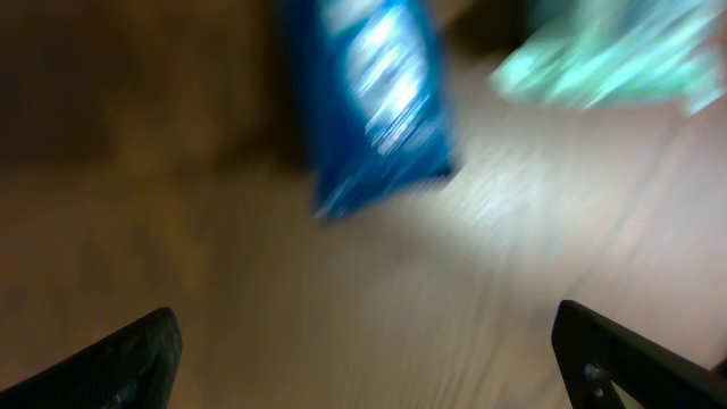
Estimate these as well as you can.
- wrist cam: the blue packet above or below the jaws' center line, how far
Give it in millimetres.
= 50 up
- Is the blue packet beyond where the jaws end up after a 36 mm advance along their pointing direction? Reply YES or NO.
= YES
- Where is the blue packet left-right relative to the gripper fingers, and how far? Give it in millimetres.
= 7 to the right
